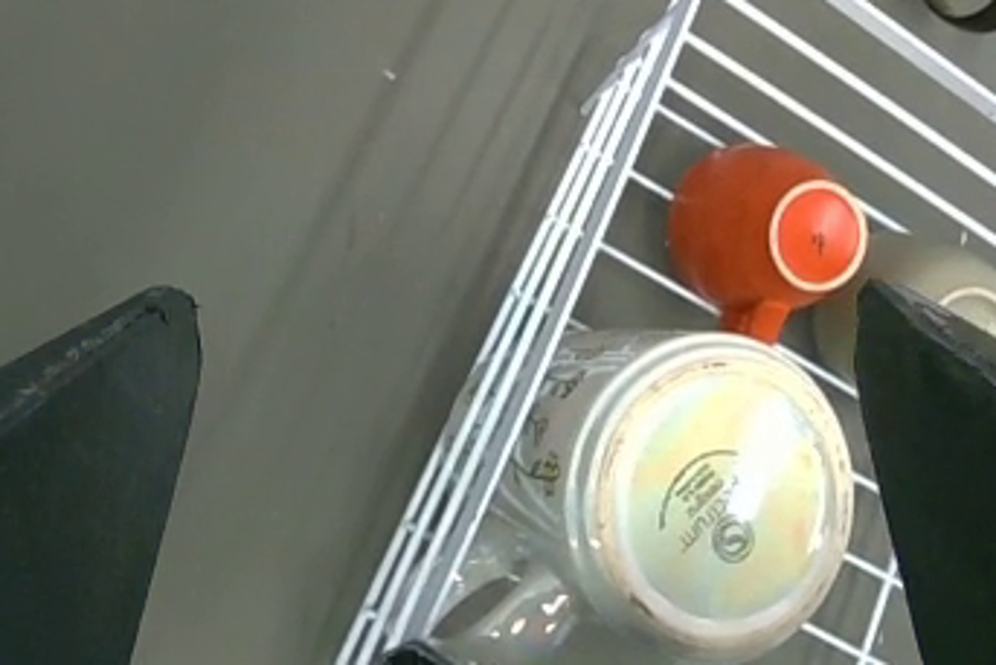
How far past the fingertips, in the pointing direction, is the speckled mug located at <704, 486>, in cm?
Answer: Around 4.4 centimetres.
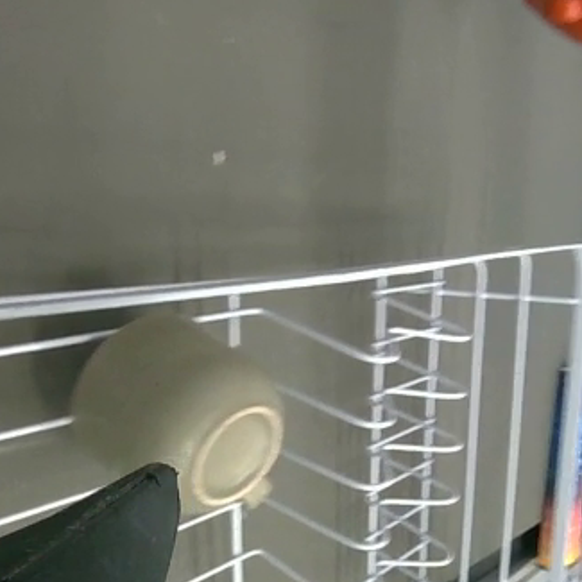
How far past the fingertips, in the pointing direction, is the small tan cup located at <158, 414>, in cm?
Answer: Around 5.8 centimetres.
